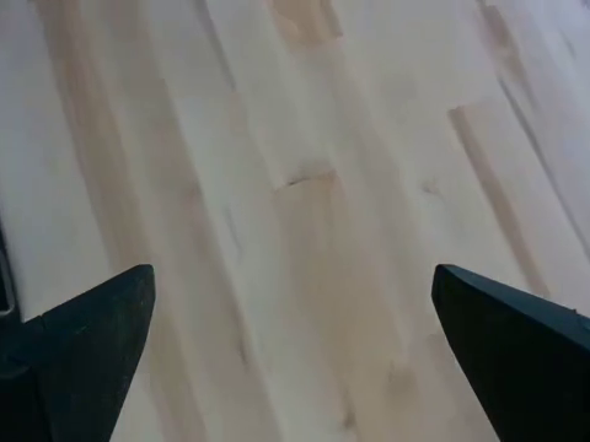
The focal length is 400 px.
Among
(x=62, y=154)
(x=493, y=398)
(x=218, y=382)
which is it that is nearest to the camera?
(x=493, y=398)

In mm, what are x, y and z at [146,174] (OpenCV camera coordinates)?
(-103, -32, 272)

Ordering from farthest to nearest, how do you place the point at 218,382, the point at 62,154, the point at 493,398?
the point at 62,154 > the point at 218,382 > the point at 493,398

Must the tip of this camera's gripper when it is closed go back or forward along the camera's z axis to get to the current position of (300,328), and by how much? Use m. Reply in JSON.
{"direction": "forward", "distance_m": 0.146}

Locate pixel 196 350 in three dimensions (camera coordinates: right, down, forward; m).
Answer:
(-0.064, 0.083, 0.252)

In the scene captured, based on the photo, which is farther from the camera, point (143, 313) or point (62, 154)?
point (62, 154)

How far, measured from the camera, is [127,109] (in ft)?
0.920

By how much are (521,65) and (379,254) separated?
171 mm

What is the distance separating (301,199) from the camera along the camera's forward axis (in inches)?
10.69

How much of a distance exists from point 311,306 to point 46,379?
20.7 cm

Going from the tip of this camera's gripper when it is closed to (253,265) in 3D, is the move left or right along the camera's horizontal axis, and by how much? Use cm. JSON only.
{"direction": "left", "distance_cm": 3.0}

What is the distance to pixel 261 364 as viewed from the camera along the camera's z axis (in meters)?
0.251

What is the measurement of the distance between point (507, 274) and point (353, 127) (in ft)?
0.455

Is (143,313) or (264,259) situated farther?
(264,259)

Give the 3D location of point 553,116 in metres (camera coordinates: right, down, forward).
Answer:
(0.177, -0.072, 0.286)

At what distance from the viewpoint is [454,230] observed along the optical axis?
0.886 ft

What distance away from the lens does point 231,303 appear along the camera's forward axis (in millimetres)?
258

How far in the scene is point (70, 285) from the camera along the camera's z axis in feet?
0.842

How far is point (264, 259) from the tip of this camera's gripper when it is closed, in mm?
156

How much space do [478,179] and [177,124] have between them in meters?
0.210

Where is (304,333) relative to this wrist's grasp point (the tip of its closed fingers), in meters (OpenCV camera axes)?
(0.003, 0.053, 0.146)

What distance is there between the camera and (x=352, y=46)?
293mm

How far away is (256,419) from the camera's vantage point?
24.5cm

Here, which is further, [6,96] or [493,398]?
[6,96]

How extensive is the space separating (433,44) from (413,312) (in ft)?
0.623

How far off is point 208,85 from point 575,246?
0.884 feet

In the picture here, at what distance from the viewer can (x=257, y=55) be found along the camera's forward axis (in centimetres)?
29.1
